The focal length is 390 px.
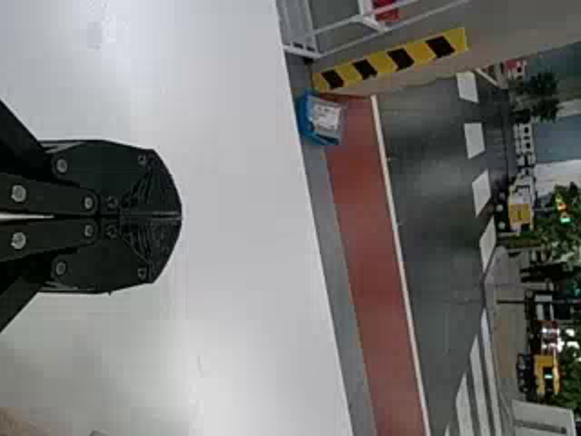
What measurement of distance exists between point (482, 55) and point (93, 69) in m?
2.144

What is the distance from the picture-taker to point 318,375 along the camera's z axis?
0.469 metres

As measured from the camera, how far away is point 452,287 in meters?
4.418

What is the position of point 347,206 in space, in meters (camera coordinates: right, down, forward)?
(0.355, -0.072, 2.411)

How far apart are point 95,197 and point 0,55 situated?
0.532 ft

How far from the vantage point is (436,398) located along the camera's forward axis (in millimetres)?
3557

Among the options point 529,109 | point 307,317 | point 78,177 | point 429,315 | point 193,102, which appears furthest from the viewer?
point 529,109

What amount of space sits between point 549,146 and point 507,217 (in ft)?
16.028

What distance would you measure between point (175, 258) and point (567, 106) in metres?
13.632

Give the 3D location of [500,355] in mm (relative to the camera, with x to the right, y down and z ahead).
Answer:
(3455, 2261, 6257)

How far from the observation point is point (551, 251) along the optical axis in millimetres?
7708

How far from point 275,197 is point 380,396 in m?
2.528

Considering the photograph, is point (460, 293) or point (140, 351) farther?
point (460, 293)

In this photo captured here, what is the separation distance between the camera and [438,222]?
4196 millimetres

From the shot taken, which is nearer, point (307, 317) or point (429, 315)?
point (307, 317)

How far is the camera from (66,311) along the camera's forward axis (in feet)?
0.820

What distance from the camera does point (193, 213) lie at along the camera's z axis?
33.7cm

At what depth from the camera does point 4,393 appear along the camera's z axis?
222 millimetres

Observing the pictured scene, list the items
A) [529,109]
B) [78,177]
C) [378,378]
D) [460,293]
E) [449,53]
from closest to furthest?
[78,177] → [449,53] → [378,378] → [460,293] → [529,109]

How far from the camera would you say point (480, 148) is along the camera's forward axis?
7.052 meters

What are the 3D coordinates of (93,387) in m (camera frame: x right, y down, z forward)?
(-0.127, 0.110, 0.261)

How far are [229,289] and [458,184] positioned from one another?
539.1 centimetres

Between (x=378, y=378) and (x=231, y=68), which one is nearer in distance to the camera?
(x=231, y=68)
